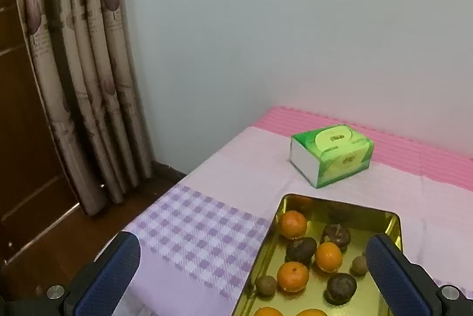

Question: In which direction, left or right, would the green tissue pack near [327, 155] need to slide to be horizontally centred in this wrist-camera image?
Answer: Left.

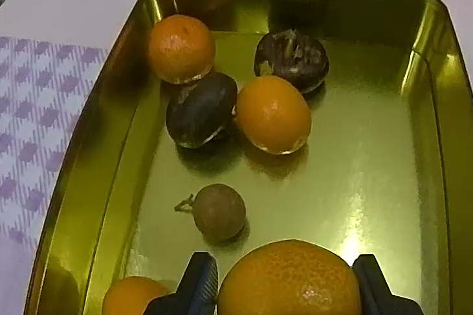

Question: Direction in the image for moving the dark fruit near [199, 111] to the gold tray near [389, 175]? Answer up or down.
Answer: Down.

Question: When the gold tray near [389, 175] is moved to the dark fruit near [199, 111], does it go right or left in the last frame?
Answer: Left.

